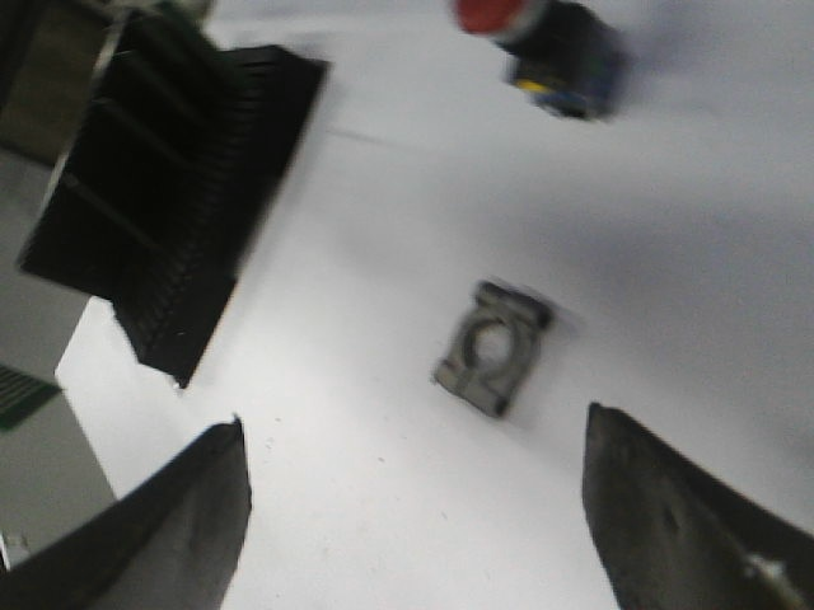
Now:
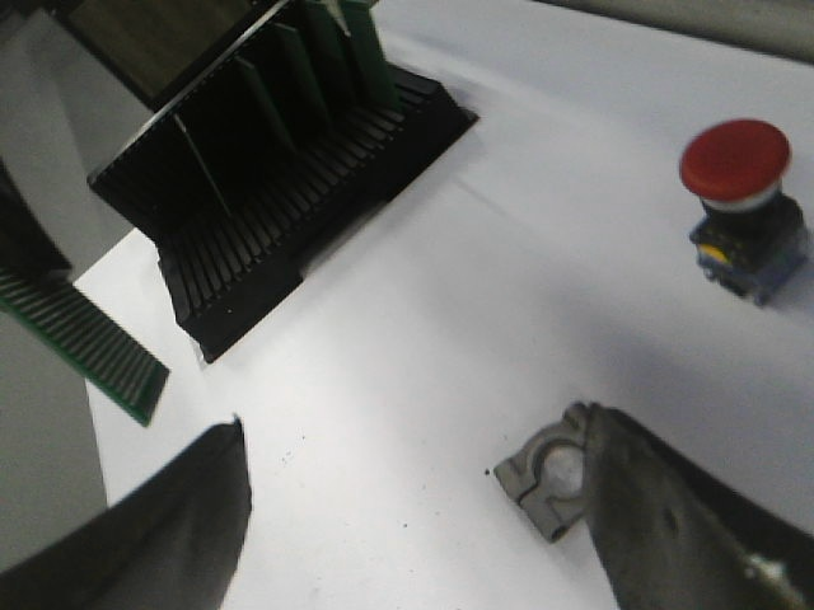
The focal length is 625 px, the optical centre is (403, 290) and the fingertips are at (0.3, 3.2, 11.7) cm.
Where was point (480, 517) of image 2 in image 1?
[438, 425]
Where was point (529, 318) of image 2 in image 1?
[427, 226]
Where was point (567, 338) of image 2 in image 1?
[463, 229]
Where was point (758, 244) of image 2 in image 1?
[555, 58]
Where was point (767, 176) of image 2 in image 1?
out of view
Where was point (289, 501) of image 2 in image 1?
[281, 482]
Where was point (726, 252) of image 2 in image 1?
[541, 80]
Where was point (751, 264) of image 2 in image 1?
[566, 82]
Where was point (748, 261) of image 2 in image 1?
[562, 79]
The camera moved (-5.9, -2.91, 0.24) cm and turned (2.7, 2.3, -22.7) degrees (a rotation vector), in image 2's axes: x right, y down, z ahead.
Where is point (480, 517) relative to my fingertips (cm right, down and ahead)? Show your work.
Match in image 1: (438, 425)
Lens distortion: small
Corrected for the turn = (438, 425) rotated by (-2.7, -2.3, 22.7) degrees = (353, 454)
Shift in x = 353 - 480 = -127 px
Pixels from centre = 353 - 403 = -50 px
Depth = (focal length * move right - pixels from centre * move ahead) / shift = (625 * (-5.9) - (-50) * 0.24) / (-127) = (-3687.5 - (-12)) / (-127) = -3675.5 / (-127) = 28.9 cm
Right of the camera = (x - centre x) * depth / focal length = (480 - 403) * 28.9 / 625 = 3.6 cm
Down from the camera = (y - centre y) * depth / focal length = (517 - 290) * 28.9 / 625 = 10.5 cm
From the fingertips = (right, down, depth) - fingertips = (3.6, 10.5, 28.9) - (0.3, 3.2, 11.7) = (3.3, 7.3, 17.2) cm
If I closed now, would that point be between the fingertips? no
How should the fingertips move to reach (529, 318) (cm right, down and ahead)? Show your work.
Match in image 1: (427, 226)
Lens distortion: small
Corrected for the turn = (427, 226) rotated by (-2.7, -2.3, 22.7) degrees = (419, 264)
Shift in x = 419 - 529 = -110 px
Pixels from centre = 419 - 403 = 16 px
Depth = (focal length * move right - pixels from centre * move ahead) / shift = (625 * (-5.9) - 16 * 0.24) / (-110) = (-3687.5 - 3.84) / (-110) = -3691.34 / (-110) = 33.6 cm
Right of the camera = (x - centre x) * depth / focal length = (529 - 403) * 33.6 / 625 = 6.8 cm
Down from the camera = (y - centre y) * depth / focal length = (318 - 290) * 33.6 / 625 = 1.5 cm
From the fingertips = (right, down, depth) - fingertips = (6.8, 1.5, 33.6) - (0.3, 3.2, 11.7) = (6.5, -1.7, 21.9) cm
If I closed now, would that point be between the fingertips? no
